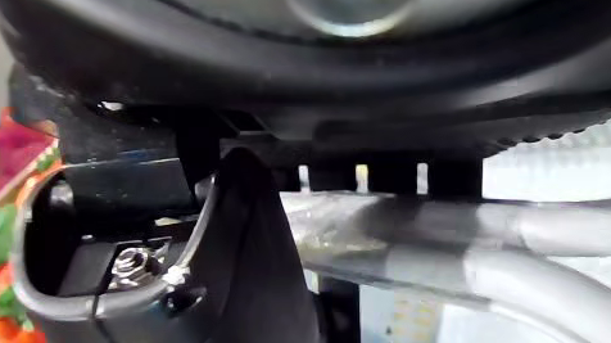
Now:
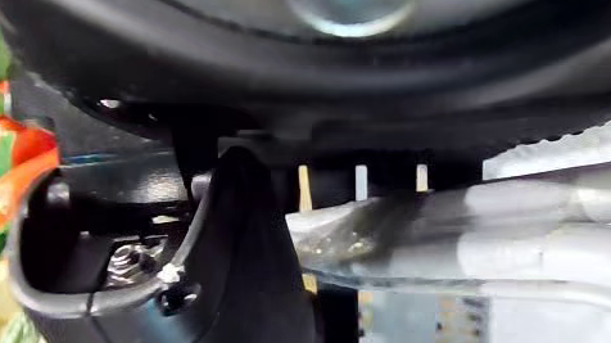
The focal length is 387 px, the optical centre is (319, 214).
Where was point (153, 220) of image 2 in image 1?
moved
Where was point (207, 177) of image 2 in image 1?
moved
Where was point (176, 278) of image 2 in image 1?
moved
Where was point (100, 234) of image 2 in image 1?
on the gripper
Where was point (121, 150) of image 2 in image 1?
moved
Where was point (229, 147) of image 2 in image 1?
on the gripper
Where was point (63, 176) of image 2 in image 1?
on the gripper
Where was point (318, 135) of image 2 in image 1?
on the gripper
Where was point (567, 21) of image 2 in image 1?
on the gripper
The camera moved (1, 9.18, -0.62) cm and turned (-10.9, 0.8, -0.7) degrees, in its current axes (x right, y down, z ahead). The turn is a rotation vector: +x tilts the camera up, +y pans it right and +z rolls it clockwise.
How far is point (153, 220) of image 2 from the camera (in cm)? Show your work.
Same point in image 1: it moved, so can't triangulate
Depth by eye ≈ 6.4 cm
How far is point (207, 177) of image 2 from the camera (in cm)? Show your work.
Same point in image 1: it moved, so can't triangulate
Depth by eye ≈ 6.5 cm
